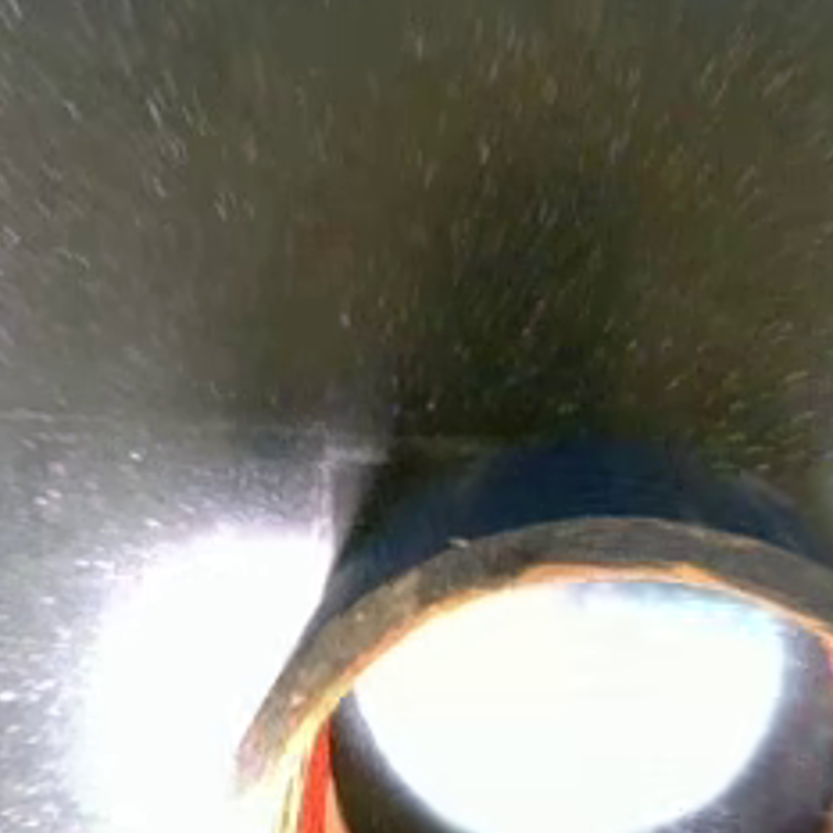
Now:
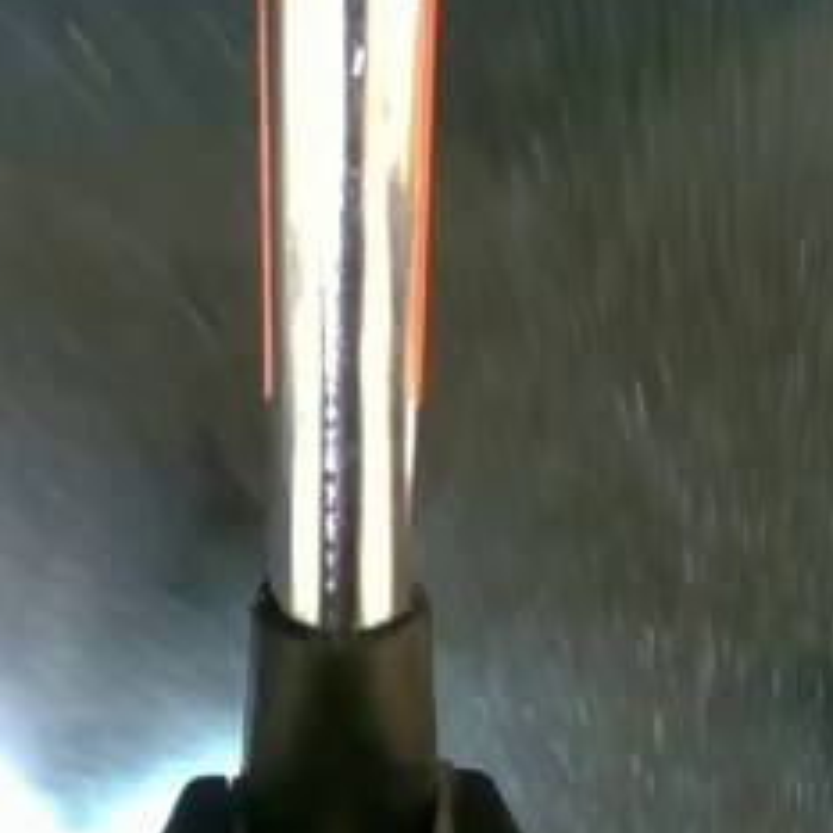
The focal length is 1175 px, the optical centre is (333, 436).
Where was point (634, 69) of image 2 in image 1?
out of view
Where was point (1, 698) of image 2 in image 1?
out of view
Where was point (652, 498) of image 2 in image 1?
out of view
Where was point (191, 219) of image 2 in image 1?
out of view
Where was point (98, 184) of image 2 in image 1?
out of view
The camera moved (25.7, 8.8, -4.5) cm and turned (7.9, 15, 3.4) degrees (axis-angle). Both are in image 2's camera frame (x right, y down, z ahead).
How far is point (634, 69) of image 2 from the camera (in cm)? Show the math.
Same point in image 1: out of view, so can't triangulate
Depth: about 24.5 cm
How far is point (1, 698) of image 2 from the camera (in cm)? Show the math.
Same point in image 1: out of view, so can't triangulate
Depth: about 23.3 cm
